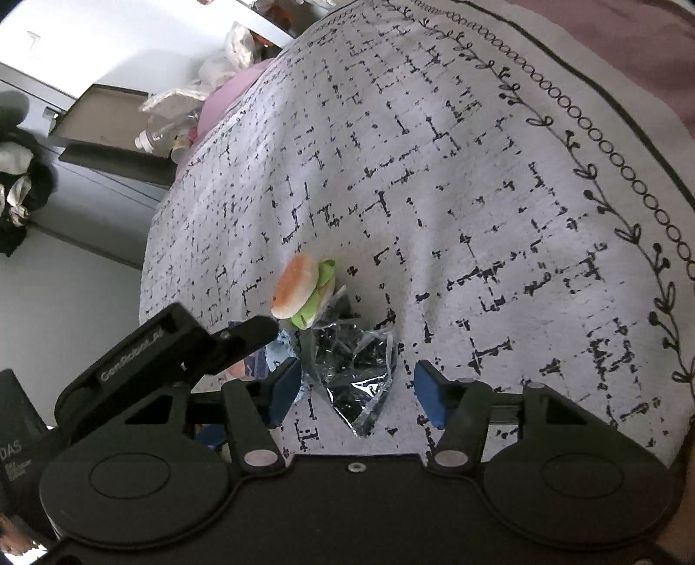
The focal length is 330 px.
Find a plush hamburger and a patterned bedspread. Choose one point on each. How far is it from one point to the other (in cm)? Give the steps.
Plush hamburger: at (305, 287), depth ≈ 19.2 cm
Patterned bedspread: at (500, 204), depth ≈ 17.3 cm
Offset across the image ≈ 12.4 cm
Depth offset = 19.2 - 17.3 = 1.9 cm
Straight-line distance = √(offset across the image² + depth offset²) = √(12.4² + 1.9²) = 12.5 cm
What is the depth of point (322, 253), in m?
0.246
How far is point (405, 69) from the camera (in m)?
0.253
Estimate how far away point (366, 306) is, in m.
0.208
